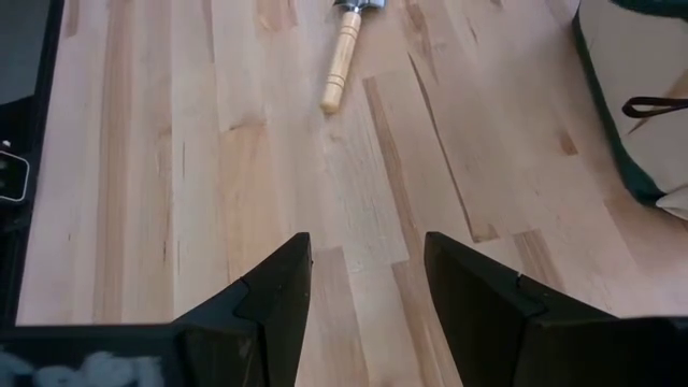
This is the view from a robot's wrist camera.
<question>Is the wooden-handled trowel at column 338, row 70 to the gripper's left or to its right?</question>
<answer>left</answer>
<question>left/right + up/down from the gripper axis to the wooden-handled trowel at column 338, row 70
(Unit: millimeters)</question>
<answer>14 mm to the left, 47 mm up</answer>
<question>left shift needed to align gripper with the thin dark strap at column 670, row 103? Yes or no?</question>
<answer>no</answer>
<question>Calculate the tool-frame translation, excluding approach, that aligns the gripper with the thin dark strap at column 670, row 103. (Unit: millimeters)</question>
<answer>161 mm to the right, 35 mm up</answer>
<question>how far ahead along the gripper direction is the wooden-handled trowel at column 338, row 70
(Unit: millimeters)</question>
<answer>about 206 mm</answer>
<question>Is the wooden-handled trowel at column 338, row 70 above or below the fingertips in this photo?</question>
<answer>above</answer>
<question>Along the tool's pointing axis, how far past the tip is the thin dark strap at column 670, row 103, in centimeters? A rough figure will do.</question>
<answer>about 9 cm</answer>
